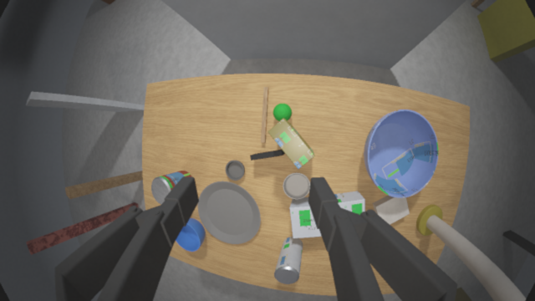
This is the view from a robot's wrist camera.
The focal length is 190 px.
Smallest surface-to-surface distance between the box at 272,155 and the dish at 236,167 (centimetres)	3.5
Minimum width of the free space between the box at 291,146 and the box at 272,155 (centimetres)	1.4
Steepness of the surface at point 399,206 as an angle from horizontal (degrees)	0
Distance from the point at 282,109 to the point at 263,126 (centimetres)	6.8
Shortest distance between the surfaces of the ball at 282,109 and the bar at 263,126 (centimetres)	1.9
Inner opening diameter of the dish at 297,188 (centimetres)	6.0
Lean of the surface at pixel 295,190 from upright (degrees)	89
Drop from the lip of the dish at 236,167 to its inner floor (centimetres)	1.0
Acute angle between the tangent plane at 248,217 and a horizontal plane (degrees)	2
